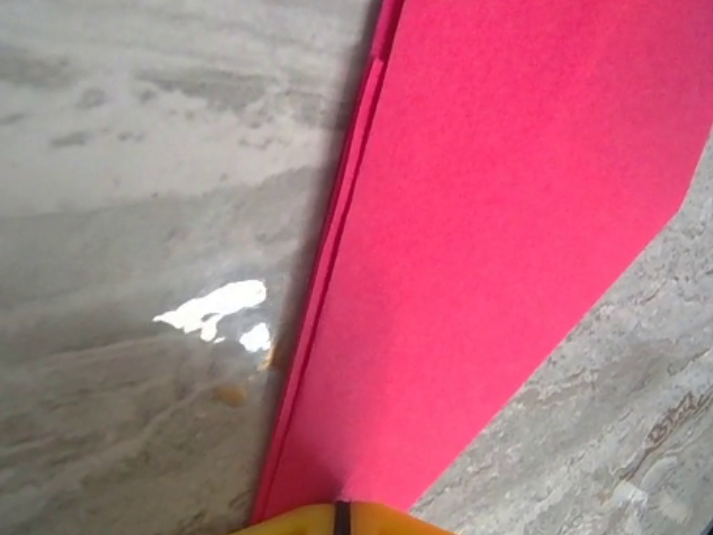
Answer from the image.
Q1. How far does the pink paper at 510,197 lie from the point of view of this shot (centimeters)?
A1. 9.8 centimeters

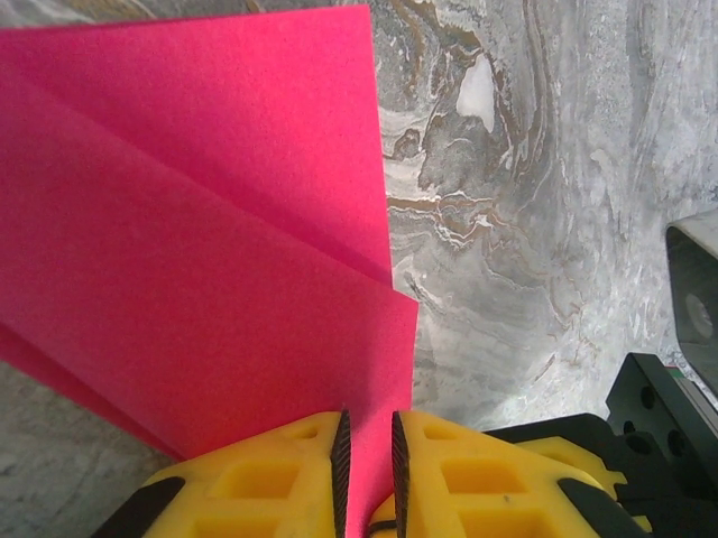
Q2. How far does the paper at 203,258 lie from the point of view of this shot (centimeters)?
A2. 6.4 centimeters

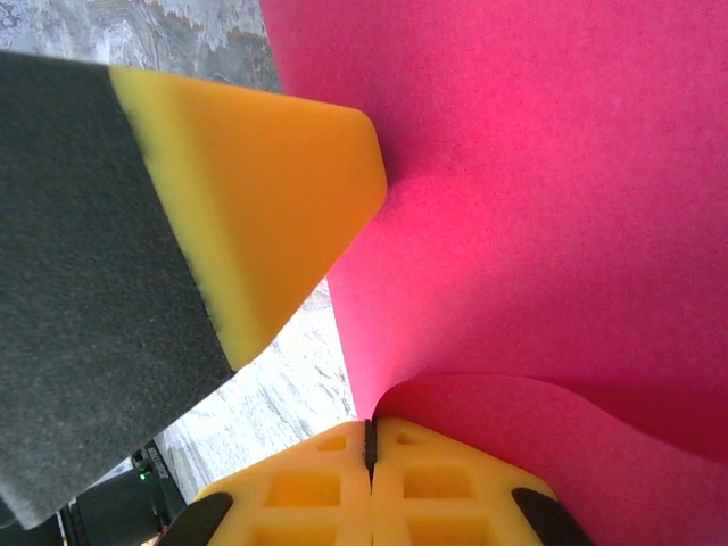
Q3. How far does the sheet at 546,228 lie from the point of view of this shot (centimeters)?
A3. 5.7 centimeters

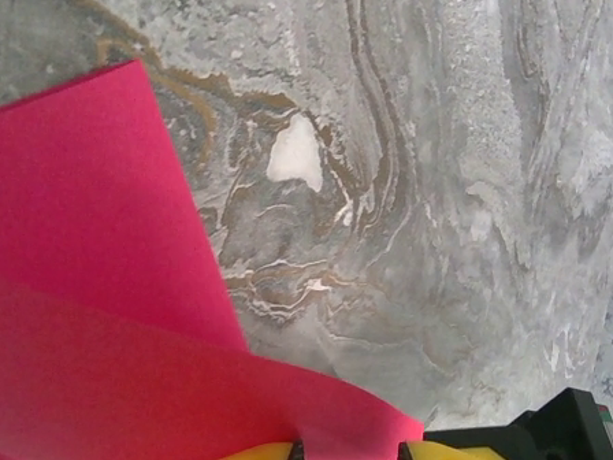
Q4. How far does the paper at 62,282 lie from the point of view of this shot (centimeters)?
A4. 9.0 centimeters

